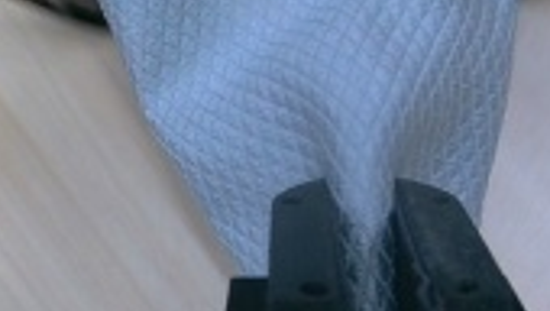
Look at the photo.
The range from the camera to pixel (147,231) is 0.163 metres.
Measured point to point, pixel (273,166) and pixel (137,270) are 0.065 metres apart.
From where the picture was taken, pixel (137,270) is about 0.162 metres away.
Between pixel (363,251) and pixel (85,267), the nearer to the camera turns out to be pixel (363,251).
